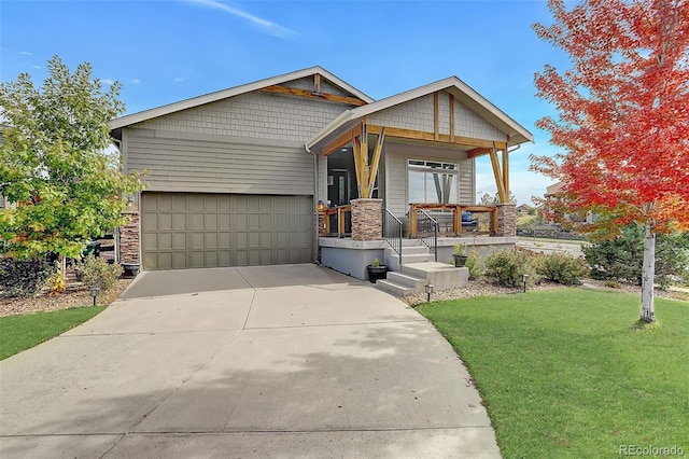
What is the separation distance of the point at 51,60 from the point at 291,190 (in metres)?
6.68

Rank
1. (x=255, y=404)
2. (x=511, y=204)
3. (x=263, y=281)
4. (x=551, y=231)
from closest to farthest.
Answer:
(x=255, y=404), (x=263, y=281), (x=511, y=204), (x=551, y=231)

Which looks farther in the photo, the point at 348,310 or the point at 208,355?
the point at 348,310

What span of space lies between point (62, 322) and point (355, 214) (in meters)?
6.37

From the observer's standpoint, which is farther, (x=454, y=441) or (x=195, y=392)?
(x=195, y=392)

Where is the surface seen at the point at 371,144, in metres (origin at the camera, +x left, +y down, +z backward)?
(-0.97, -2.99, -12.01)

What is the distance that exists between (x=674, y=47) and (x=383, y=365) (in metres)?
6.04

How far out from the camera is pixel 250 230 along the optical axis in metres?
11.5

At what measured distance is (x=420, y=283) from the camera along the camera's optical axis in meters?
7.29

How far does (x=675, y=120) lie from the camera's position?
4492mm

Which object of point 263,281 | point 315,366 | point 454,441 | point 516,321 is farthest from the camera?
point 263,281

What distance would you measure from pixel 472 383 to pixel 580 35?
5.64 metres

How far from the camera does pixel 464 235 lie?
35.2 feet

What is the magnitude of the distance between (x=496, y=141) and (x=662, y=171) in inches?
258

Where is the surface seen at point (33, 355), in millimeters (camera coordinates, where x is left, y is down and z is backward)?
(3985, 1609, -4359)

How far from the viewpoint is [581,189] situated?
5.54m

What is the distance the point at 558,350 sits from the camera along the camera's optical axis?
13.9 ft

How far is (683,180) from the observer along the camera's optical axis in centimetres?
444

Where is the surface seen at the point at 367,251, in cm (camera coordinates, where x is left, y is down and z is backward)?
(-62, 59, -905)

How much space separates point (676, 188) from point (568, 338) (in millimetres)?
2418

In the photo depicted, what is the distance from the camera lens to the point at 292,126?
1171cm

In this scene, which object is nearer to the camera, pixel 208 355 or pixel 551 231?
pixel 208 355

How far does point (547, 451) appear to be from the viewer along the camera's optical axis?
2.38 m
